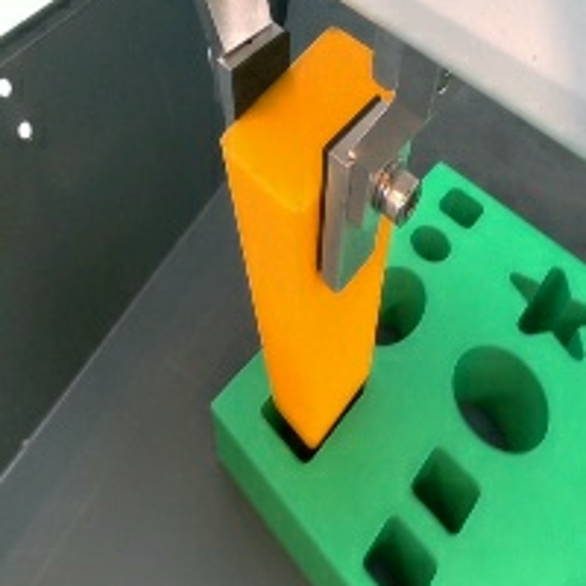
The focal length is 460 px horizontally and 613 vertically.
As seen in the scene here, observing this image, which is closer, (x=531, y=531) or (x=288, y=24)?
(x=531, y=531)

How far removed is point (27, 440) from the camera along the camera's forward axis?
0.910 feet

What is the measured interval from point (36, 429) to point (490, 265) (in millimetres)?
304

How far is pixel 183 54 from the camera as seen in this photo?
0.34 m

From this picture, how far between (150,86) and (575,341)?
30.4 centimetres

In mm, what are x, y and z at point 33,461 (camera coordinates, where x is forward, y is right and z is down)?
(272, -161, 78)

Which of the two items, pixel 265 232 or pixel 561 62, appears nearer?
pixel 561 62

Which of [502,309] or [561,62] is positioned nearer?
[561,62]

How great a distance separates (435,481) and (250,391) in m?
0.11

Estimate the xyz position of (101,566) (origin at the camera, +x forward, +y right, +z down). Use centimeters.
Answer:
(24.5, -10.7, 11.5)

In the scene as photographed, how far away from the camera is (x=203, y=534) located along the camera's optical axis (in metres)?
0.26

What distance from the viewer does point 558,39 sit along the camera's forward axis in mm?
67

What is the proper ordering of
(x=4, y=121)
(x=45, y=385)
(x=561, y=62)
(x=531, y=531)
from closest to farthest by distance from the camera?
(x=561, y=62) < (x=531, y=531) < (x=4, y=121) < (x=45, y=385)

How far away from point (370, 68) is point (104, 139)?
0.731 feet

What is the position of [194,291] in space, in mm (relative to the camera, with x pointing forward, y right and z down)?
(344, -75, -1)

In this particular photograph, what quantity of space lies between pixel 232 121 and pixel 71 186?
198 millimetres

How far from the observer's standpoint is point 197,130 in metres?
0.37

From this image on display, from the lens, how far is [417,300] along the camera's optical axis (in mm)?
300

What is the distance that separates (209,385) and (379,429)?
4.75 inches

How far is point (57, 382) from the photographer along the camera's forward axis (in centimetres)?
29.1

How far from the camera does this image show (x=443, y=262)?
0.991ft

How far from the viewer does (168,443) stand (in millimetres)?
283

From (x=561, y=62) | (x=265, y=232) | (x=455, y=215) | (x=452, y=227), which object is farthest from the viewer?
(x=455, y=215)
